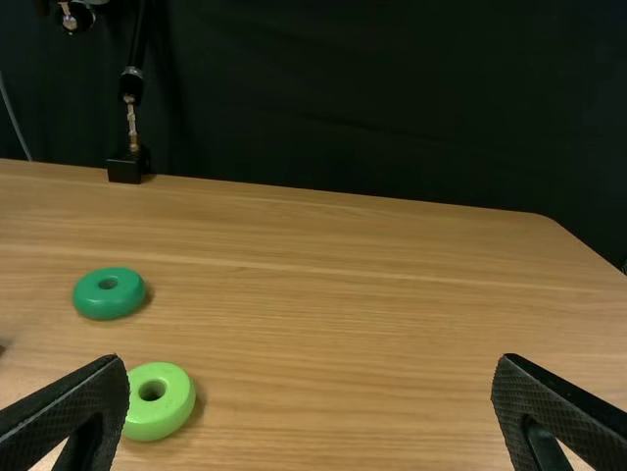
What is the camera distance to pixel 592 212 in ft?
2.413

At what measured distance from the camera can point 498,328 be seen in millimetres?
379

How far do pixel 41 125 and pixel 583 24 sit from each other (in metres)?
0.912

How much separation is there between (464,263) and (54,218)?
510mm

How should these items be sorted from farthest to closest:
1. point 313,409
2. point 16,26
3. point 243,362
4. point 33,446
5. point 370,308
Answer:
point 16,26
point 370,308
point 243,362
point 313,409
point 33,446

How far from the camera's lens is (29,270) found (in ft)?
1.201

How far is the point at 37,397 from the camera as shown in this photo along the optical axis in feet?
0.230

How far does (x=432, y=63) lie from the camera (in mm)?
620

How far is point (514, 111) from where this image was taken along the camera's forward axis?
25.63 inches

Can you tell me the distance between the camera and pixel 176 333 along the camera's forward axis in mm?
320

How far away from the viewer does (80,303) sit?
1.038ft

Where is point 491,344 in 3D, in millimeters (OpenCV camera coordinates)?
(173, 101, 356)

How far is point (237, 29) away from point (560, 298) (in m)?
0.600

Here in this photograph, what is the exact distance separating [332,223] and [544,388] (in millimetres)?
465

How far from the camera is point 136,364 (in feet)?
0.943

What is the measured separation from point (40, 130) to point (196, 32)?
330 millimetres

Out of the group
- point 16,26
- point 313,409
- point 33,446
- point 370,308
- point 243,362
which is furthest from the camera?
point 16,26

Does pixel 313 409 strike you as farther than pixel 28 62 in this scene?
No

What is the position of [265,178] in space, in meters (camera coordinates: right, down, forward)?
(-0.080, -0.111, 0.719)

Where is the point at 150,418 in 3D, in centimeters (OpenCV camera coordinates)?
(-9.6, 11.1, 23.0)

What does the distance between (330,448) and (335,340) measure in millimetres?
101
